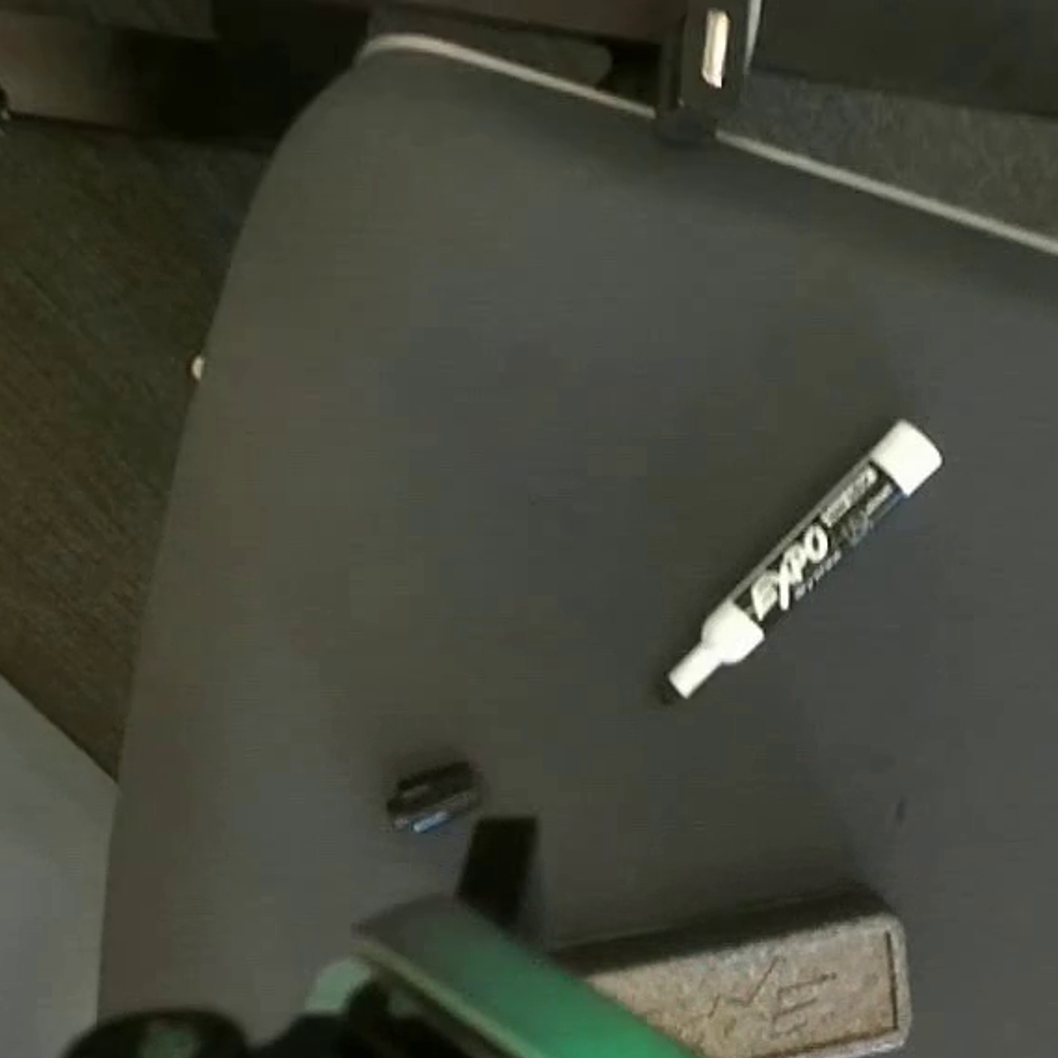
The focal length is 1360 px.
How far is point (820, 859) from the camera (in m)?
0.478
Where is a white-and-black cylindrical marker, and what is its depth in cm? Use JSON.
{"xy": [891, 471], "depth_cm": 44.6}
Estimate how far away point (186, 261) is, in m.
1.050
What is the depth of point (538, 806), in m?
0.450
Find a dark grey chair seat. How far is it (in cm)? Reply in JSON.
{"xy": [577, 337], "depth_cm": 42.0}
